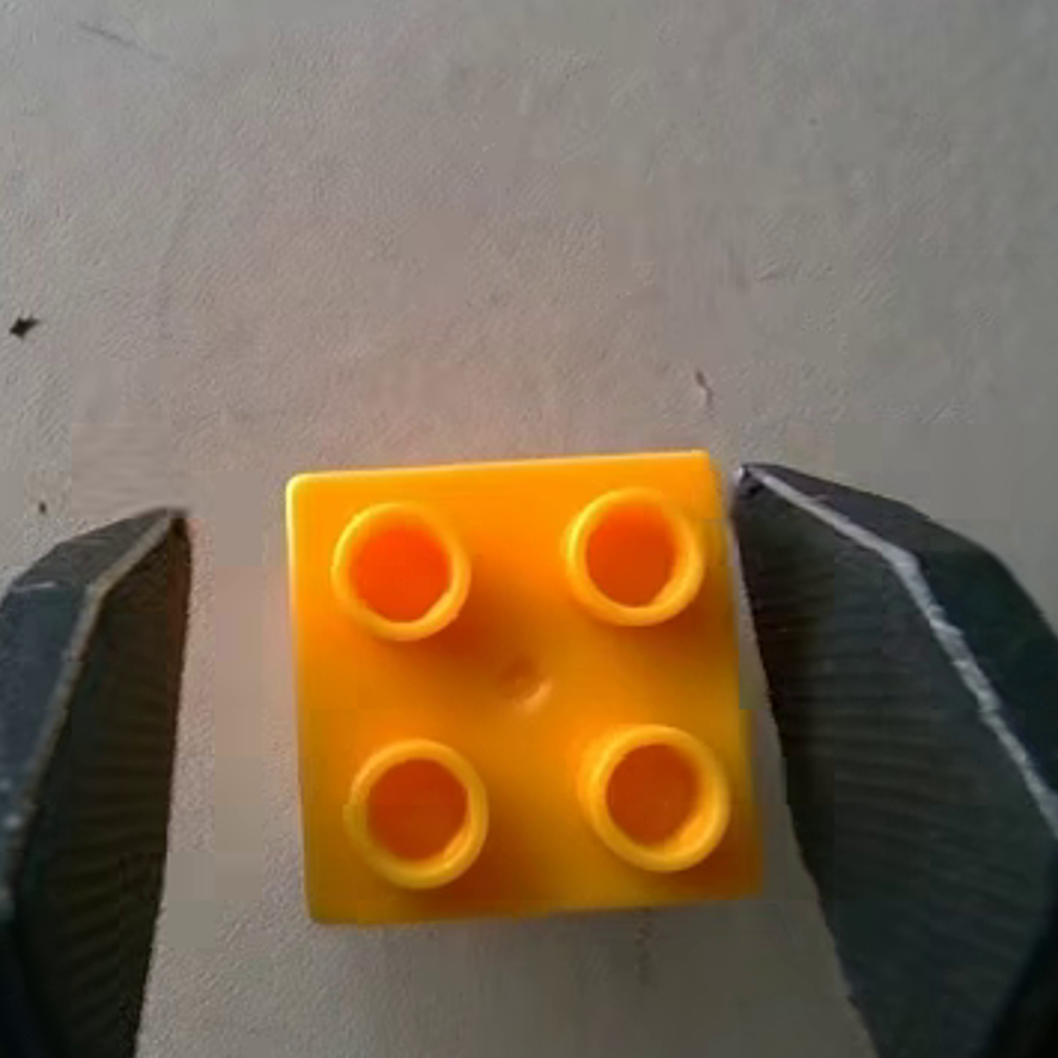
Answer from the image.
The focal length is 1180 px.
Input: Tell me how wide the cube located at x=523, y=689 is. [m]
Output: About 0.035 meters
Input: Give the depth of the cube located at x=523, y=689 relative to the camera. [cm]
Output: About 9.1 centimeters
